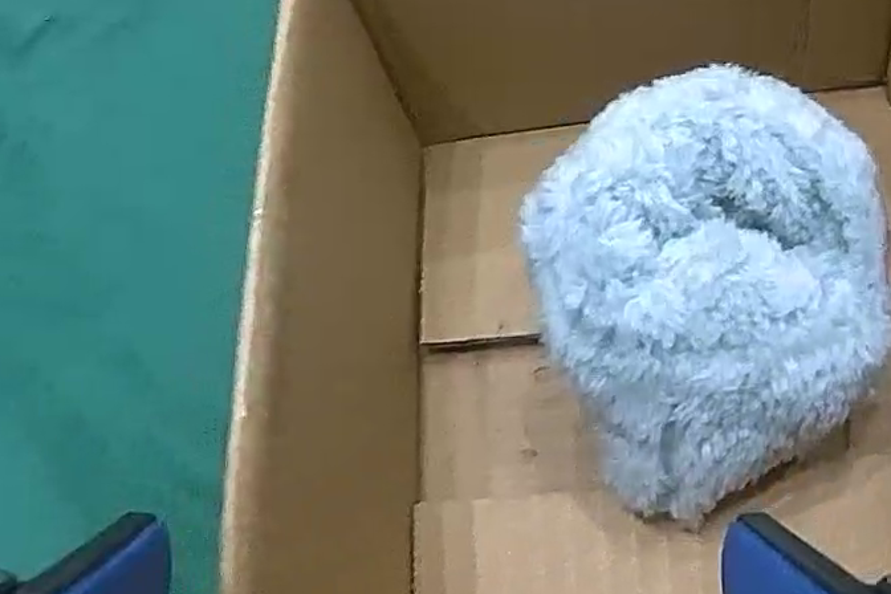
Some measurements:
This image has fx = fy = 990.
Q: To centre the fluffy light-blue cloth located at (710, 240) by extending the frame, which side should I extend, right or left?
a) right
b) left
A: a) right
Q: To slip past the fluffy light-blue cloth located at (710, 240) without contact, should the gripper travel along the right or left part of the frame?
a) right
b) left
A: b) left
